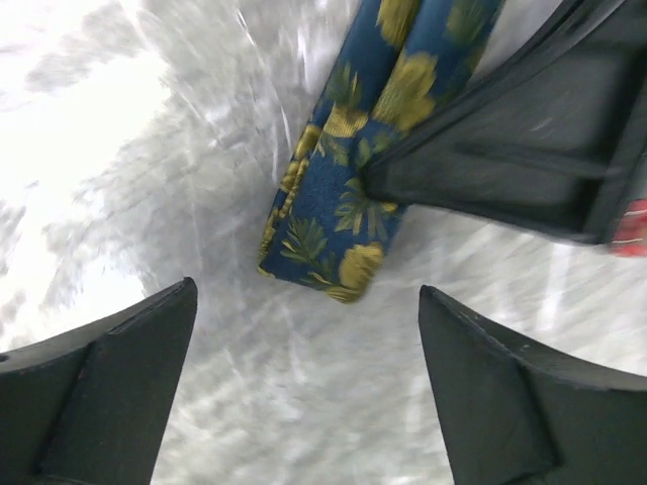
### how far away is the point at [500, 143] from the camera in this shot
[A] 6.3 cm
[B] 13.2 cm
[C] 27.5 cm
B

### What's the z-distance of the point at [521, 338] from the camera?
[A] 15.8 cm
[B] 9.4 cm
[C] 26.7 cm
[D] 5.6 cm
B

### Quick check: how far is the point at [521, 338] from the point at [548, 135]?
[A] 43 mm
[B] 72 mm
B

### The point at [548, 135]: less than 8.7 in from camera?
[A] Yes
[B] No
A

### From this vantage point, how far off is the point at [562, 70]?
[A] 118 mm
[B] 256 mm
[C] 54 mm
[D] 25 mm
A

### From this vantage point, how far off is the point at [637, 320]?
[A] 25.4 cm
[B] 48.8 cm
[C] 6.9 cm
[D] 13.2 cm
A

